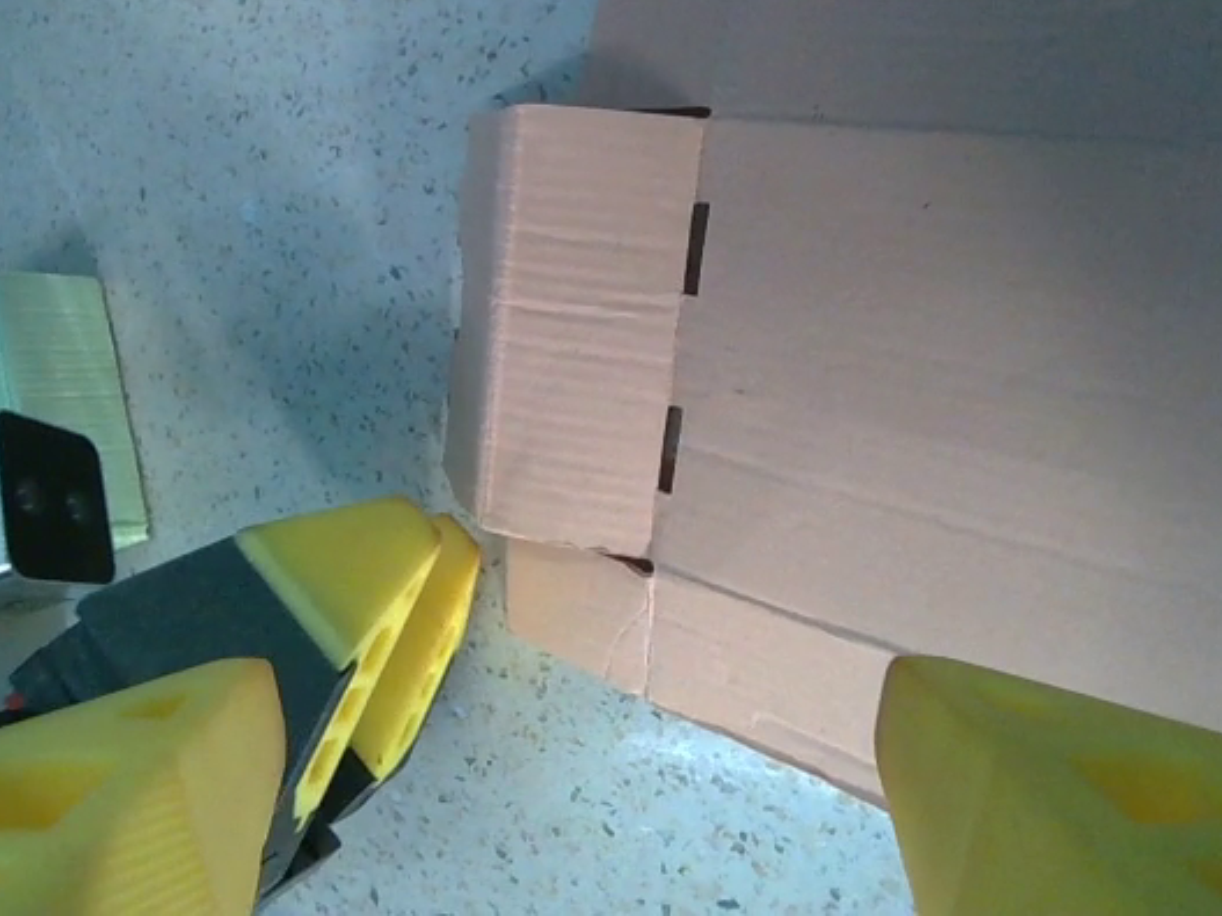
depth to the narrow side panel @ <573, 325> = 8.1 inches
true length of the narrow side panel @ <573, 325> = 3.9 inches
